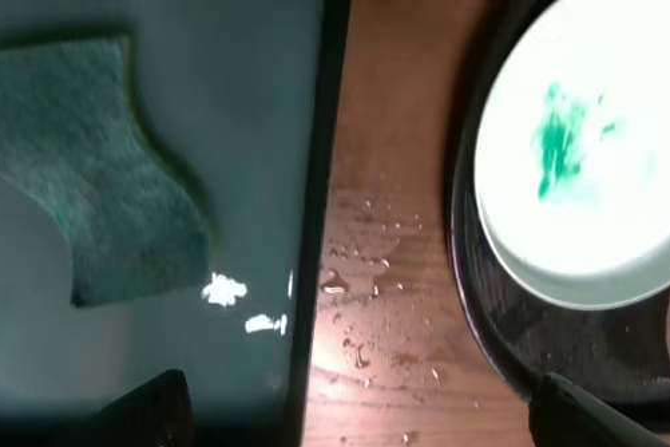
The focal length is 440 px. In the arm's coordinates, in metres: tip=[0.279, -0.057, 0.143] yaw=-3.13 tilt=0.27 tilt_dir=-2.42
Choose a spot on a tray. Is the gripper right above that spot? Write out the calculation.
Tray: at (238, 59)
Spot straight below the gripper: (303, 229)
Error right in the image ≈ -0.028 m
Error up in the image ≈ 0.084 m
Image right, in the arm's axes = (cos(yaw), sin(yaw)) = (cos(-3.13), sin(-3.13)) = (-1.000, -0.012)
Image up, in the arm's axes = (-sin(yaw), cos(yaw)) = (0.012, -1.000)
Move = error right × image right + error up × image up = -0.028 × (-1.000, -0.012) + 0.084 × (0.012, -1.000) = (0.029, -0.084) m
New position = tip + move = (0.279, -0.057) + (0.029, -0.084) = (0.308, -0.141) m
Distance to move = √(0.029² + (-0.084)²) = 0.089 m
Lined up (within 0.02 m)? 0.089 ≥ 0.02, so no
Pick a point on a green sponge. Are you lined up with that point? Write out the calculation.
Green sponge: at (56, 135)
Spot straight below the gripper: (303, 229)
Error right in the image ≈ -0.102 m
Error up in the image ≈ 0.050 m
Image right, in the arm's axes = (cos(yaw), sin(yaw)) = (cos(-3.13), sin(-3.13)) = (-1.000, -0.012)
Image up, in the arm's axes = (-sin(yaw), cos(yaw)) = (0.012, -1.000)
Move = error right × image right + error up × image up = -0.102 × (-1.000, -0.012) + 0.050 × (0.012, -1.000) = (0.103, -0.049) m
New position = tip + move = (0.279, -0.057) + (0.103, -0.049) = (0.382, -0.106) m
Distance to move = √(0.103² + (-0.049)²) = 0.114 m
Lined up (within 0.02 m)? 0.114 ≥ 0.02, so no
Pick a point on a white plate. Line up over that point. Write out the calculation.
White plate: at (630, 79)
Spot straight below the gripper: (303, 229)
Error right in the image ≈ 0.186 m
Error up in the image ≈ 0.081 m
Image right, in the arm's axes = (cos(yaw), sin(yaw)) = (cos(-3.13), sin(-3.13)) = (-1.000, -0.012)
Image up, in the arm's axes = (-sin(yaw), cos(yaw)) = (0.012, -1.000)
Move = error right × image right + error up × image up = 0.186 × (-1.000, -0.012) + 0.081 × (0.012, -1.000) = (-0.185, -0.083) m
New position = tip + move = (0.279, -0.057) + (-0.185, -0.083) = (0.094, -0.140) m
Distance to move = √((-0.185)² + (-0.083)²) = 0.203 m
Lined up to begin with (within 0.02 m)? 0.203 ≥ 0.02, so no
